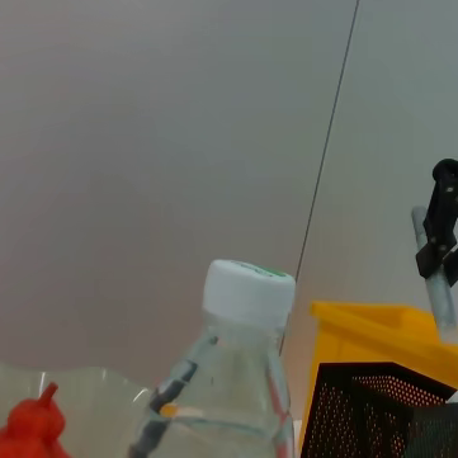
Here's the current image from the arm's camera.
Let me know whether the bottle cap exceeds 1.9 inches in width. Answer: No.
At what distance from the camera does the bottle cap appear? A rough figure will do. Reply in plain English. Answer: It's 10 inches away.
